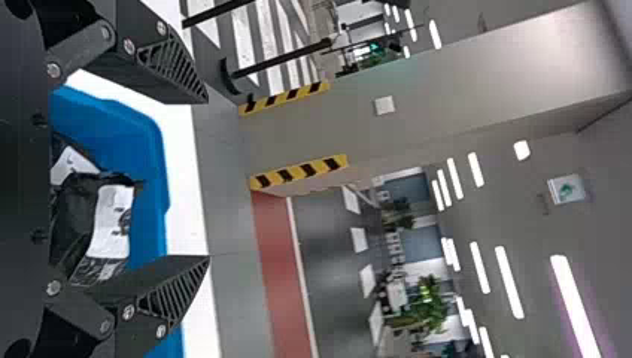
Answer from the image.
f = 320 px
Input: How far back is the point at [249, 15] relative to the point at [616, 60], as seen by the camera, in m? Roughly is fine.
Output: 1.6 m
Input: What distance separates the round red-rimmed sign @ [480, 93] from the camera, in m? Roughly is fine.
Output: This image doesn't seem to have a round red-rimmed sign in it.
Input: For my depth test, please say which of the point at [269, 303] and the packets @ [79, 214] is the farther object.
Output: The point at [269, 303]
